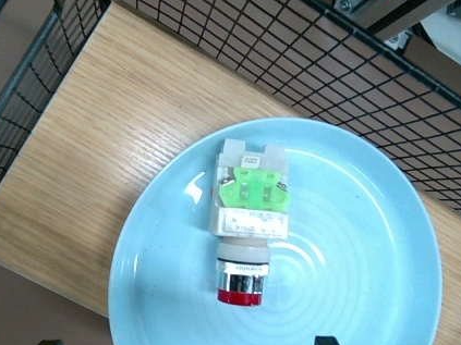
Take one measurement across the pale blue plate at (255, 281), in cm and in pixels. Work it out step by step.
Real size ≈ 18.1 cm
Edge pixels: (110, 281), (440, 281)
Apparent size = 440 − 110 = 330 px
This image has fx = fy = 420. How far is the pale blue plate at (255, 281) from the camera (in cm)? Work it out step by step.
Depth = focal length × real size / apparent size = 420 × 18.1 / 330 = 23.0 cm
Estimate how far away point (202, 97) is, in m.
0.234
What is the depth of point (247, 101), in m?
0.239
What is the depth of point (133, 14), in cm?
22.7
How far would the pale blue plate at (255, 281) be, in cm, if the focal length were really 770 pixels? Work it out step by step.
Depth = focal length × real size / apparent size = 770 × 18.1 / 330 = 42.2 cm
